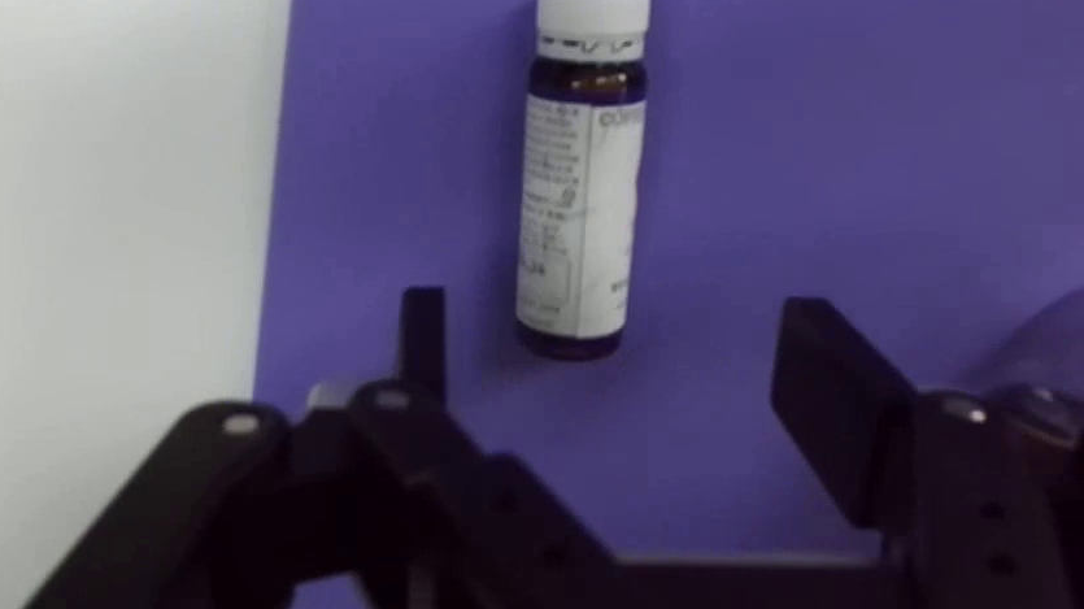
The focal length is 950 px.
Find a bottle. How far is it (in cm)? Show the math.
Position in the image: (587, 87)
Opposite edges: (523, 165), (637, 174)
Size in the image = sqrt((637 - 523)**2 + (174 - 165)**2) = 114 px
Actual size ~ 2.3 cm
Distance = focal length * actual size / size in the image = 950 * 2.3 / 114 = 19.2 cm
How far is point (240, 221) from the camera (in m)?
0.213
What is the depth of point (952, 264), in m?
0.217
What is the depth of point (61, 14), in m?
0.197
